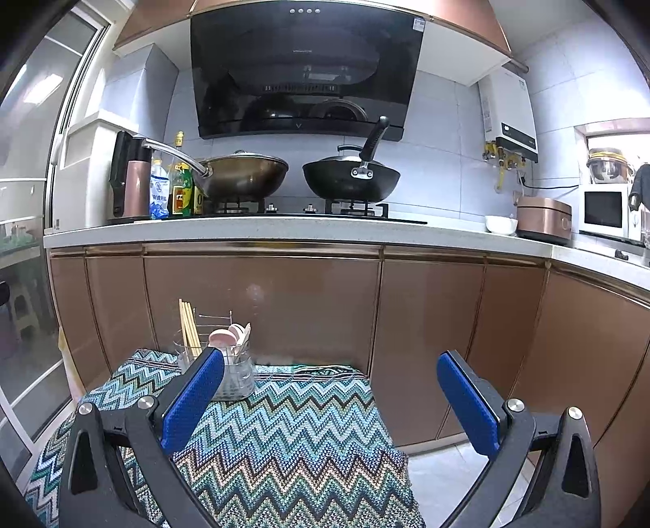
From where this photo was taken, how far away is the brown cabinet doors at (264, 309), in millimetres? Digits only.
534

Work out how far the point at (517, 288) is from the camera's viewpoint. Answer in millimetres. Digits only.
585

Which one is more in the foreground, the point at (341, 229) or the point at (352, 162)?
point at (341, 229)

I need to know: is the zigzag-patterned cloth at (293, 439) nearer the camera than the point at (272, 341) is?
Yes

